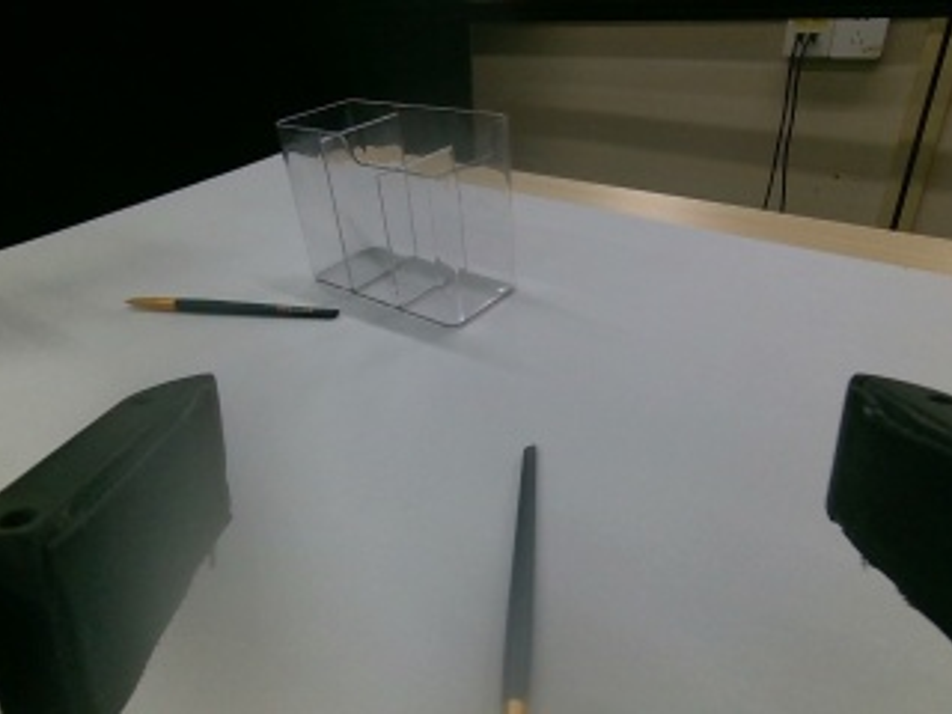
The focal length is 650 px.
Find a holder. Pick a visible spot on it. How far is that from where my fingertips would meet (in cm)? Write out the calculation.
Where the fingertips would meet: at (517, 393), depth ≈ 11.2 cm
Holder: at (406, 209), depth ≈ 32.5 cm
Ahead = object depth - fingertip depth = 32.5 - 11.2 = 21.3 cm
Right of the fingertips ≈ -3.9 cm
Down from the fingertips ≈ -8.0 cm
Straight-line distance = √(ahead² + right² + down²) = √(21.3² + (-3.9)² + (-8.0)²) = 23.1 cm
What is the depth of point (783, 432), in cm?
26.0
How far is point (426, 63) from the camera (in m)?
1.261
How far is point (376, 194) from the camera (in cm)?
33.6
